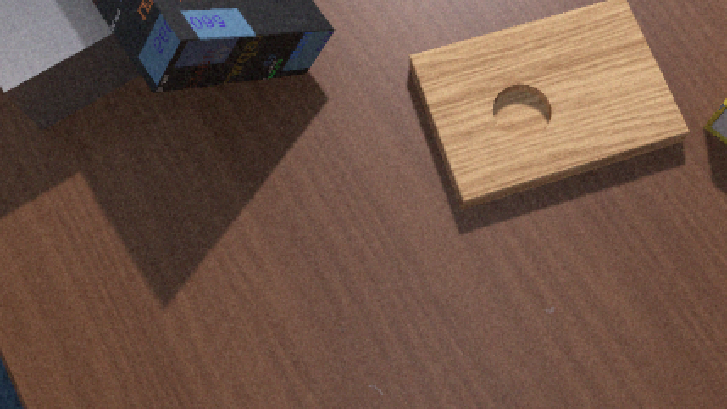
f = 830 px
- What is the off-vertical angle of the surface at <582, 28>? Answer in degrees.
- Approx. 90°
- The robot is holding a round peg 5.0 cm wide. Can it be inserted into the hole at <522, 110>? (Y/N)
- N
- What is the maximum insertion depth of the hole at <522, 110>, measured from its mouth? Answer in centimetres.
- Approx. 0.6 cm
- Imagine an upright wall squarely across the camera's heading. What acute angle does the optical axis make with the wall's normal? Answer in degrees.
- Approx. 71°
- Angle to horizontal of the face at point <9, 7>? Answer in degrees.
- Approx. 0°
